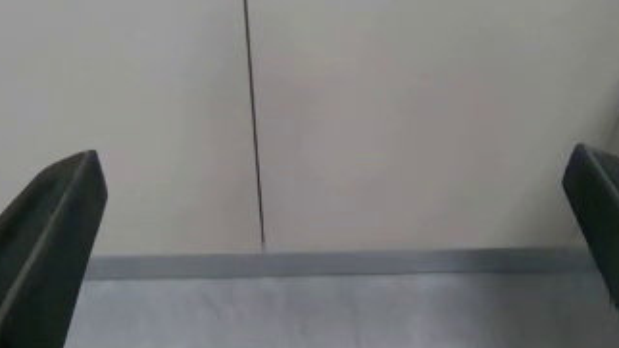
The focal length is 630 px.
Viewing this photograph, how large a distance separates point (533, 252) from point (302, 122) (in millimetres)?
448

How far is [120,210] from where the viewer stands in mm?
747

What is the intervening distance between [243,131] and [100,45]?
6.67 inches

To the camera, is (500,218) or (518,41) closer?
(518,41)

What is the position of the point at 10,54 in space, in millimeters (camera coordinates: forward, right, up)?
(603, -290, 115)

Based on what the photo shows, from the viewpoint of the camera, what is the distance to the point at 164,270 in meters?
0.908

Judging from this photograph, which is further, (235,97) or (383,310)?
(383,310)

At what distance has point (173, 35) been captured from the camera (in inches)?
23.59

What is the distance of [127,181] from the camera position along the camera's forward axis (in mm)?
716

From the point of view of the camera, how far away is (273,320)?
2.860ft

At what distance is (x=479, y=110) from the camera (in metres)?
0.675

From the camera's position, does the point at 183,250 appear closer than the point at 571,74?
No

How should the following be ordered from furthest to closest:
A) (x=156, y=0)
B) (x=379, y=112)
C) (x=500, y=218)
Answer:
(x=500, y=218)
(x=379, y=112)
(x=156, y=0)

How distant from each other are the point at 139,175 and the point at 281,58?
0.222 meters

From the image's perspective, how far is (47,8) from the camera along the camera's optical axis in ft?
1.886

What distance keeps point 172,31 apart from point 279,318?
0.443 metres

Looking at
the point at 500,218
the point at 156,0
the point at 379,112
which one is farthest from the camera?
the point at 500,218

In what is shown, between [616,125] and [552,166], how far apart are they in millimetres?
79

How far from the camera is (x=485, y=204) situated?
770 mm

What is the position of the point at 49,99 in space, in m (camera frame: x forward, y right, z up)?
(0.638, -0.267, 0.077)

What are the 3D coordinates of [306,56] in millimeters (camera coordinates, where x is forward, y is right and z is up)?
(622, -4, 115)

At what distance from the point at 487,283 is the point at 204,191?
0.446m

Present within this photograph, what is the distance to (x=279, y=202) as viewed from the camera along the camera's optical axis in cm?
75.2
